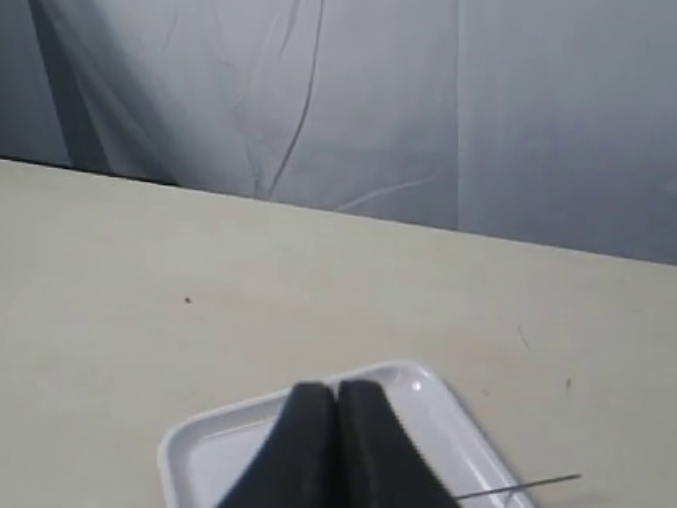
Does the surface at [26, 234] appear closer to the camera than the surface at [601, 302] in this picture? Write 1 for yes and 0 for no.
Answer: 0
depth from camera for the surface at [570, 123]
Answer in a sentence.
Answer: It's about 31.0 inches away.
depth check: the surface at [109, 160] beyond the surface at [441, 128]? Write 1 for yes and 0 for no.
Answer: 1
